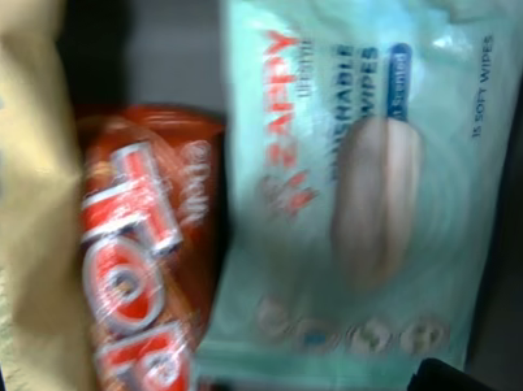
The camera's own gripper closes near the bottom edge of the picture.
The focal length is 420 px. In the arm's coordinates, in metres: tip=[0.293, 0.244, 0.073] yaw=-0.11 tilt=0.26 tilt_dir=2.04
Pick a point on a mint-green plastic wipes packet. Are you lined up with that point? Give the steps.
Mint-green plastic wipes packet: pixel (375, 79)
Spot straight below the gripper: (219, 308)
Gap right in the picture ≈ 0.038 m
Gap up in the picture ≈ 0.068 m
Picture right, in the arm's axes = (cos(yaw), sin(yaw)) = (cos(-0.11), sin(-0.11)) = (0.994, -0.110)
Picture up, in the arm's axes = (-sin(yaw), cos(yaw)) = (0.110, 0.994)
Move = gap right * picture right + gap up * picture up = 0.038 * (0.994, -0.110) + 0.068 * (0.110, 0.994) = (0.045, 0.063) m
Goal = tip + move = (0.293, 0.244) + (0.045, 0.063) = (0.338, 0.307) m
Length of the move = sqrt(0.045^2 + 0.063^2) = 0.077 m
Lined up (within 0.02 m)? 0.077 >= 0.02, so no
